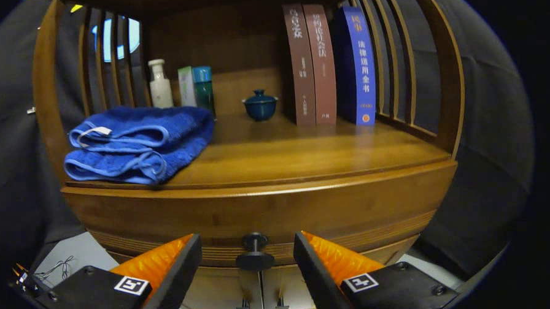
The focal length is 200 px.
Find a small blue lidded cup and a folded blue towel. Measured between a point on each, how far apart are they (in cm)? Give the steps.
Small blue lidded cup: pixel (260, 105), depth ≈ 36.4 cm
Folded blue towel: pixel (137, 144), depth ≈ 19.2 cm
Gap across the image ≈ 17.0 cm
Depth gap = 36.4 - 19.2 = 17.2 cm
Straight-line distance = √(gap across the image² + depth gap²) = √(17.0² + 17.2²) = 24.2 cm
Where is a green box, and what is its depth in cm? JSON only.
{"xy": [185, 87], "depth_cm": 37.7}
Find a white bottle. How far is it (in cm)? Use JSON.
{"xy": [160, 84], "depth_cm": 36.1}
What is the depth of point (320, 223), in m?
0.172
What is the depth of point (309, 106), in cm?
32.8
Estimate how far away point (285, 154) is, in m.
0.230
